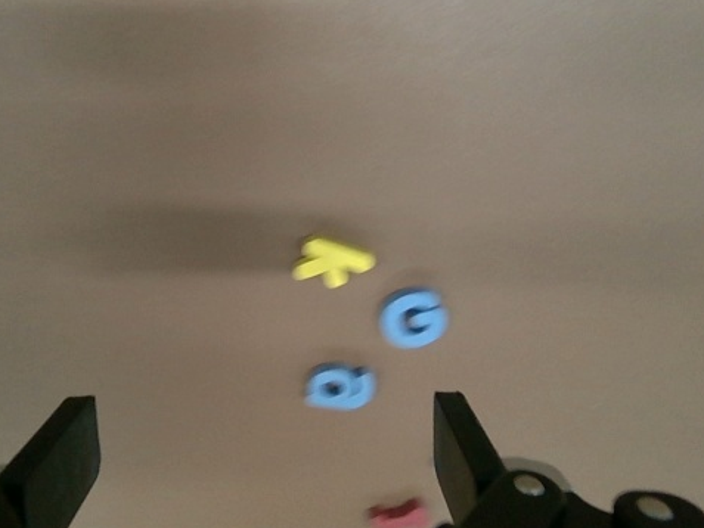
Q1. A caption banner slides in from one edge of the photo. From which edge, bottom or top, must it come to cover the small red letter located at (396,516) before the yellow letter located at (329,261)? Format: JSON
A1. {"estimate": "bottom"}

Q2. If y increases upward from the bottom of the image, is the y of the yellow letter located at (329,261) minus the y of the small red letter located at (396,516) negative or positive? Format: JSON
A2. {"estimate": "positive"}

